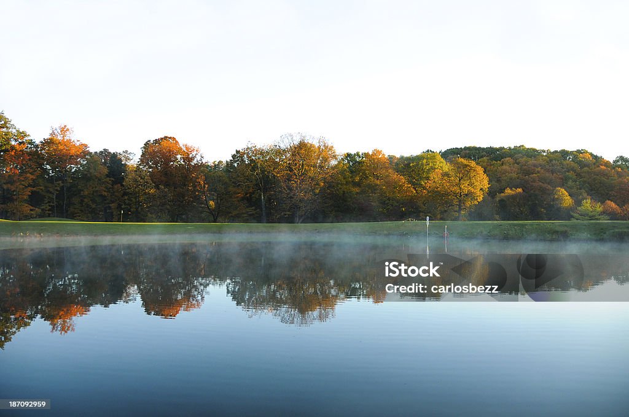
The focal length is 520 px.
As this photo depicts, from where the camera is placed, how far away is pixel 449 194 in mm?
64188

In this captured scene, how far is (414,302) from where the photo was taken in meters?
12.8

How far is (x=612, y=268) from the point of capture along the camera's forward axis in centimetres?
2083

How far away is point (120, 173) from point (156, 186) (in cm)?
628

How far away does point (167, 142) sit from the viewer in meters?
74.2

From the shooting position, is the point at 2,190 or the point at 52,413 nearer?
the point at 52,413

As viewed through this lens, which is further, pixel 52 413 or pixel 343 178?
pixel 343 178

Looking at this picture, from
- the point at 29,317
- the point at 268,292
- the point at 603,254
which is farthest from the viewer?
the point at 603,254

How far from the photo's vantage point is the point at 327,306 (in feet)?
40.0

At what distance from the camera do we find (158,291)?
573 inches

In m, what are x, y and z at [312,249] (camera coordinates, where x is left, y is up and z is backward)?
(0.14, -2.60, -33.22)

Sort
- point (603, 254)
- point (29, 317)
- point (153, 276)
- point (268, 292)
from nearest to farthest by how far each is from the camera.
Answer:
1. point (29, 317)
2. point (268, 292)
3. point (153, 276)
4. point (603, 254)

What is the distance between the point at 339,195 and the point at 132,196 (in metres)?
28.6

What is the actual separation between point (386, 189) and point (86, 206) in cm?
4117

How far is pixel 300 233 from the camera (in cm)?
5100

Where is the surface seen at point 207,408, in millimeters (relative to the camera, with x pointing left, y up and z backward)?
(1232, -2312, -6031)

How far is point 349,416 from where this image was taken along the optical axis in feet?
19.1

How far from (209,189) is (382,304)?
63815 mm

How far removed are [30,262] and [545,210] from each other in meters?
67.3

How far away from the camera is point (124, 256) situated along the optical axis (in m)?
27.3

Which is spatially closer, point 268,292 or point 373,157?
point 268,292

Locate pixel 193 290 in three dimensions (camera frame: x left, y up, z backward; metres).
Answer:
(3.44, -2.34, -14.88)

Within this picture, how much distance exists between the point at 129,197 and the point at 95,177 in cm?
515
